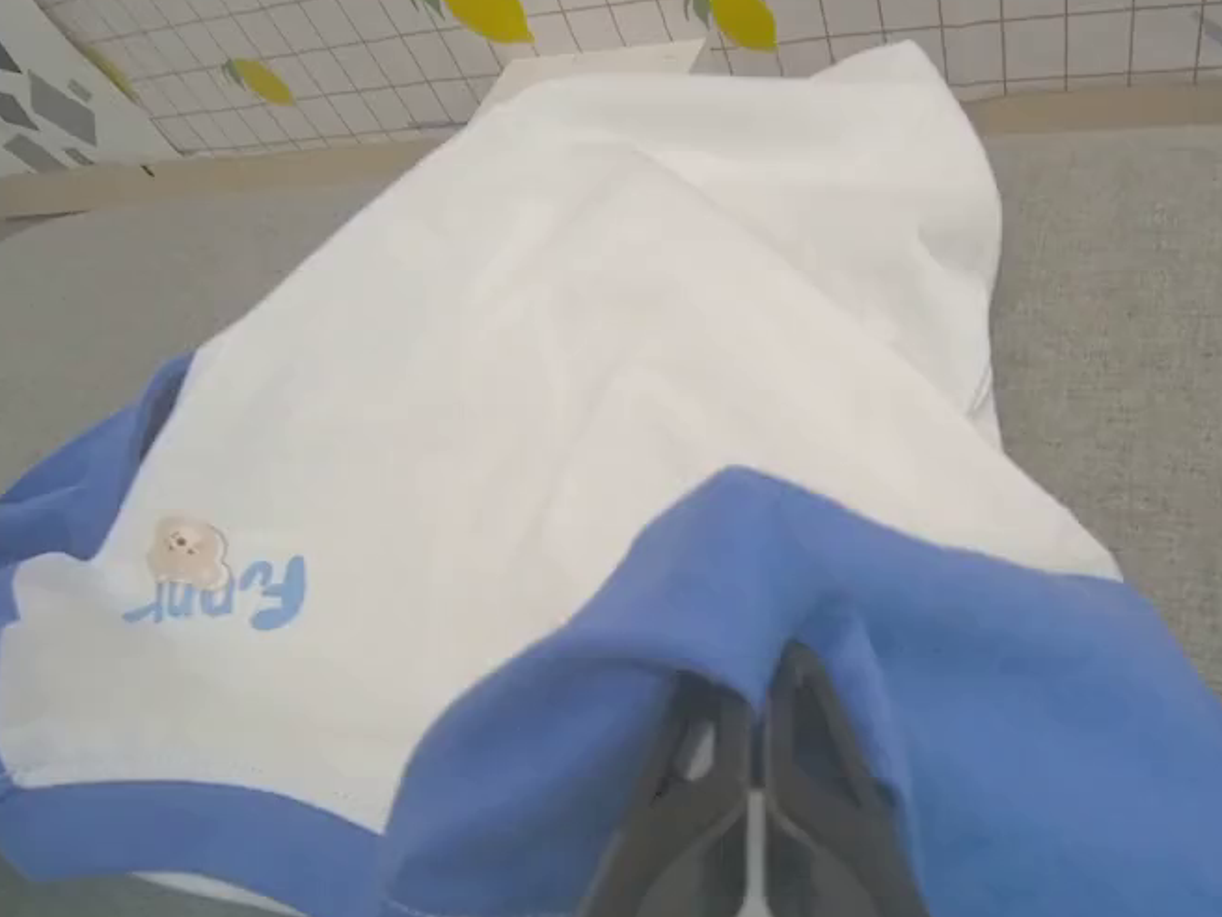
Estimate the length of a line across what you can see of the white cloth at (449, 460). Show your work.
Physical size ≈ 29.6 cm
Endpoints: (19, 609), (991, 274)
Size in the image = √((991 - 19)² + (609 - 274)²) = 1028 px
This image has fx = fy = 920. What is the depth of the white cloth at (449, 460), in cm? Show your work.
Distance = focal length · physical size / size in the image = 920 · 29.6 / 1028 = 26.5 cm
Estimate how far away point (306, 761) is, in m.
0.231
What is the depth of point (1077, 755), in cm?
14.5
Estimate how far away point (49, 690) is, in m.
0.250
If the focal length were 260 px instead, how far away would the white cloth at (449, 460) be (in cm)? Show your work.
Distance = focal length · physical size / size in the image = 260 · 29.6 / 1028 = 7.5 cm
